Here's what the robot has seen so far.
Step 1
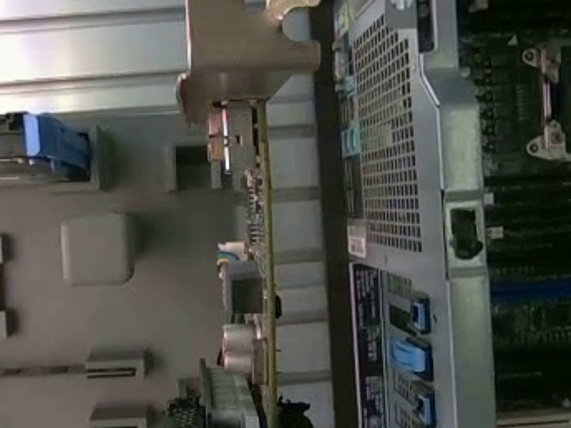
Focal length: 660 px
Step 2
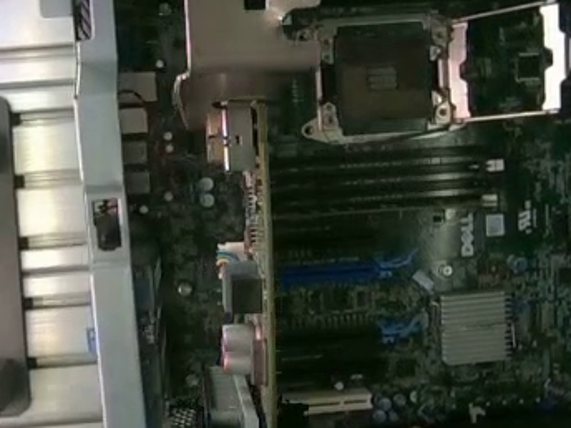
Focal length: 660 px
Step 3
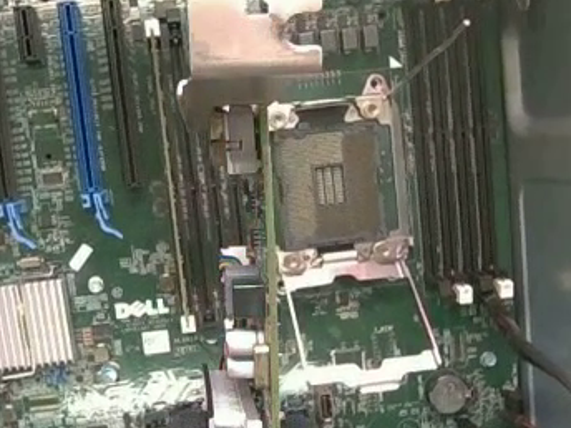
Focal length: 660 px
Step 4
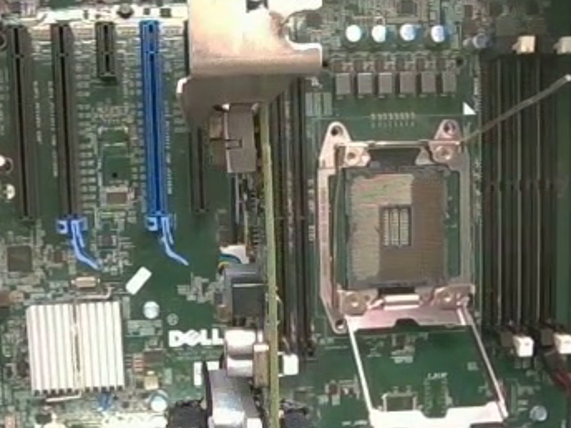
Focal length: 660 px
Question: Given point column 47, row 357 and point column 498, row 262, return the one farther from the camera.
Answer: point column 498, row 262

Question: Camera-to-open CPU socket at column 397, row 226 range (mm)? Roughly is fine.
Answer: 329

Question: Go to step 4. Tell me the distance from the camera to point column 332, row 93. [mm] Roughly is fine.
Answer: 322

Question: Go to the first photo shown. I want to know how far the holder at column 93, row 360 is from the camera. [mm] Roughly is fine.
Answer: 381

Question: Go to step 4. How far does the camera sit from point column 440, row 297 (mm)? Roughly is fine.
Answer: 331

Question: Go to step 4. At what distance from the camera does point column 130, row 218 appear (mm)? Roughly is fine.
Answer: 305

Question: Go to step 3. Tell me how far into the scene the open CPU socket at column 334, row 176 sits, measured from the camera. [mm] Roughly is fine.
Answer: 329

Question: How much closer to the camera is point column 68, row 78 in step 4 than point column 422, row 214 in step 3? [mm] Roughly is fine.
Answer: 47

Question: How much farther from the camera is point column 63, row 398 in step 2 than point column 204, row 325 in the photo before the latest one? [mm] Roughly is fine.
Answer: 94

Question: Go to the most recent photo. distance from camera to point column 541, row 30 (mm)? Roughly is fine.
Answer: 340

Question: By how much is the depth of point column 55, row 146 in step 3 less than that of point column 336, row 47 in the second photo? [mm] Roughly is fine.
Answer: 96

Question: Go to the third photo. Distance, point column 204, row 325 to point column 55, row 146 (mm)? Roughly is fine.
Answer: 114

